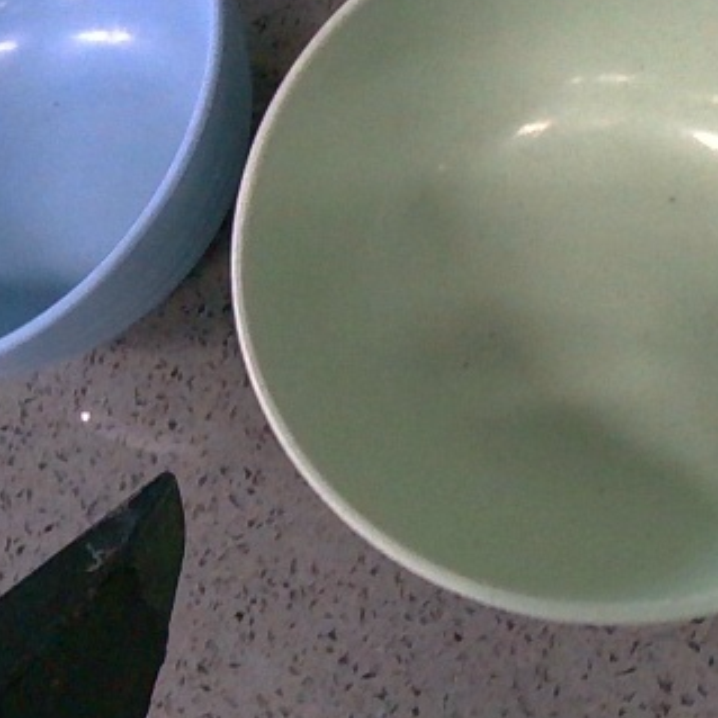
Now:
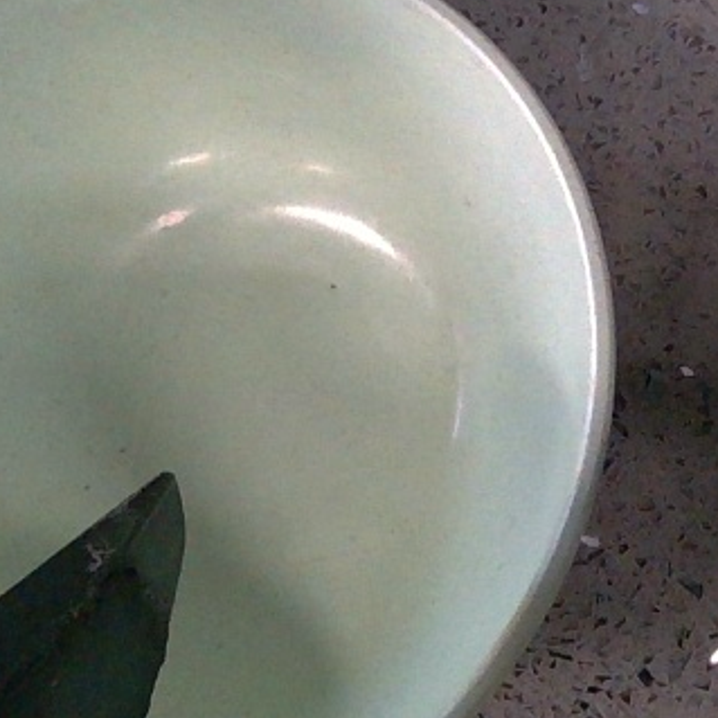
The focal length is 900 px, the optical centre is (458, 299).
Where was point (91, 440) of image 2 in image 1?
[455, 328]
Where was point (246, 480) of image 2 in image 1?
[594, 363]
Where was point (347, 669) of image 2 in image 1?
[714, 508]
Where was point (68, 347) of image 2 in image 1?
[442, 248]
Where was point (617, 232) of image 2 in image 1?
out of view
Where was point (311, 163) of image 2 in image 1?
[663, 91]
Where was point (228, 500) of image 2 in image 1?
[578, 380]
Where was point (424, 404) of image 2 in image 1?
out of view
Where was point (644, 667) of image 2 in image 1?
out of view
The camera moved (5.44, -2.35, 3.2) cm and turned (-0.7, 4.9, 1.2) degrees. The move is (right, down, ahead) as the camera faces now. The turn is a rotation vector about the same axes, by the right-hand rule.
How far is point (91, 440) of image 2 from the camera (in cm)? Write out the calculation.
Match in image 1: (455, 328)
Lens distortion: small
Without the rotation = (455, 328) rotated by (0.7, -4.9, -1.2) degrees = (378, 318)
Shift in x = 378 - 91 = 287 px
Pixels from centre = 378 - 458 = -80 px
Depth = (focal length * move right - pixels from centre * move ahead) / shift = (900 * 5.44 - (-80) * 3.2) / 287 = (4896 - (-256)) / 287 = 5152 / 287 = 18.0 cm
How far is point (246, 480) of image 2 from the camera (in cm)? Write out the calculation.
Match in image 1: (594, 363)
Lens distortion: small
Without the rotation = (594, 363) rotated by (0.7, -4.9, -1.2) degrees = (517, 349)
Shift in x = 517 - 246 = 271 px
Pixels from centre = 517 - 458 = 59 px
Depth = (focal length * move right - pixels from centre * move ahead) / shift = (900 * 5.44 - 59 * 3.2) / 271 = (4896 - 188.8) / 271 = 4707.2 / 271 = 17.4 cm
